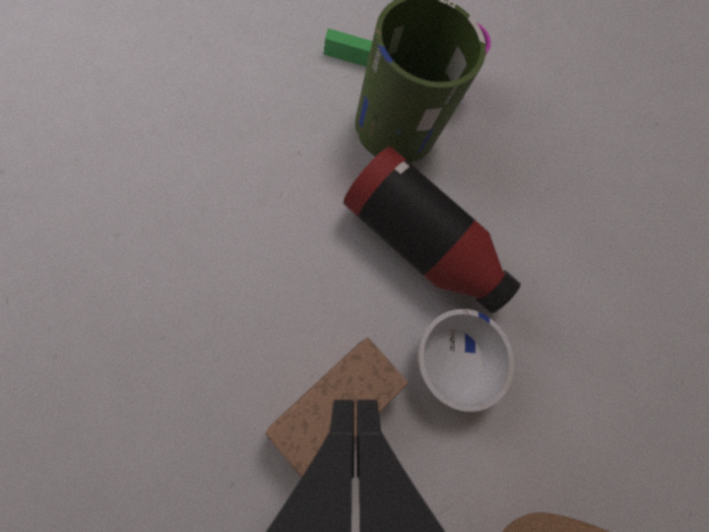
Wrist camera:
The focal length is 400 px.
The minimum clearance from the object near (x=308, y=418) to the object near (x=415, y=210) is 62 millimetres.
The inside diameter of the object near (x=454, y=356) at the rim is 60 millimetres.
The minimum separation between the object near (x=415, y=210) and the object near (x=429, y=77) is 10 millimetres.
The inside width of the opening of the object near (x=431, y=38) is 65 millimetres.
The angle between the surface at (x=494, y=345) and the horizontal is 72 deg.
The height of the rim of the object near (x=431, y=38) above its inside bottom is 88 millimetres.
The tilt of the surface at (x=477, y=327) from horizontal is 69 deg.
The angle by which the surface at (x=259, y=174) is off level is 0 deg.
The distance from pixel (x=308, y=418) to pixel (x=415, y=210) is 147 millimetres.
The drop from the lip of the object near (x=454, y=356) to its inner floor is 23 millimetres.
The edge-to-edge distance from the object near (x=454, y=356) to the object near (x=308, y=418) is 11 millimetres.
